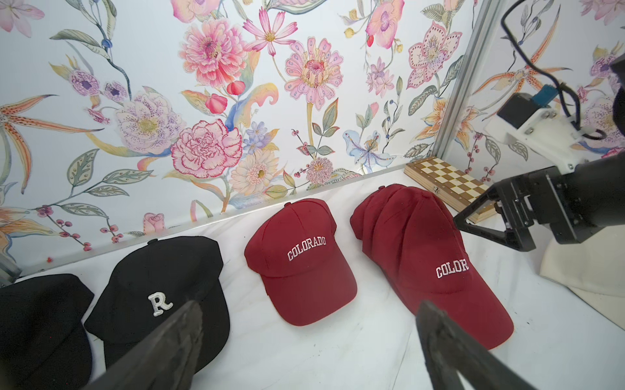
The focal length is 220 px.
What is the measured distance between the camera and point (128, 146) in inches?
17.31

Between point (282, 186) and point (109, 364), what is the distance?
0.451 meters

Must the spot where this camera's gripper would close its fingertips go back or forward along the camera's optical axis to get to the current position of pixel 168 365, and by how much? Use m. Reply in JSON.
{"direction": "back", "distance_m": 0.018}

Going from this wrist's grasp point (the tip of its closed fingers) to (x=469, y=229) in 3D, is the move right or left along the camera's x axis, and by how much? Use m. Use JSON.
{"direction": "right", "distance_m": 0.187}

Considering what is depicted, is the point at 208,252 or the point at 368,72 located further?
the point at 368,72

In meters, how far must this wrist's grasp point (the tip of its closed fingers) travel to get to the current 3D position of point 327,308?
0.289

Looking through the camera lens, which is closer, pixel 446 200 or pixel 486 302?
pixel 486 302

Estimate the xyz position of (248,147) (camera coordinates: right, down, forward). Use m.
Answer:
(-0.149, -0.097, 0.539)

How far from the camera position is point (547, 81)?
520 millimetres

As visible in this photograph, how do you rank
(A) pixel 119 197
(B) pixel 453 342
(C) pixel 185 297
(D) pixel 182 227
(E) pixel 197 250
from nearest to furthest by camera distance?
(B) pixel 453 342 → (C) pixel 185 297 → (E) pixel 197 250 → (A) pixel 119 197 → (D) pixel 182 227

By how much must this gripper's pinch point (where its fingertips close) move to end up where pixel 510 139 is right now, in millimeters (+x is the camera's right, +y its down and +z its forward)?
(219, -102, 143)

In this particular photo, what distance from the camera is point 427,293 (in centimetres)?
37.5

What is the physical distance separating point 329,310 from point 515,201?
276 millimetres

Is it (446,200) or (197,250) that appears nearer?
(197,250)

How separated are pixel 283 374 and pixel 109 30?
566mm

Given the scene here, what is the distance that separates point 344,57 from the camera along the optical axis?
527 millimetres

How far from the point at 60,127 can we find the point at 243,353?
47.9cm

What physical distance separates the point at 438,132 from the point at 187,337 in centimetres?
89.0

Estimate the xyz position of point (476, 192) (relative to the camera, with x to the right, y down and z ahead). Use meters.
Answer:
(0.434, 0.006, 0.569)

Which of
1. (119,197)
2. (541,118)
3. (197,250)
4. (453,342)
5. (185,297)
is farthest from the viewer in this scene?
(119,197)

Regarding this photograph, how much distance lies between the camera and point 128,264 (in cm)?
34.9

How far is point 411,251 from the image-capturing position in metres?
0.387

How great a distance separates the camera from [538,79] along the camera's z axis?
533mm

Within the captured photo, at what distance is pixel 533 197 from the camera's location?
0.674 ft

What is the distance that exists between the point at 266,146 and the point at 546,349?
24.30 inches

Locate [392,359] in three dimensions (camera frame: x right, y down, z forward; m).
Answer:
(0.122, 0.235, 0.323)

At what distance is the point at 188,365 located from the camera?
8.6cm
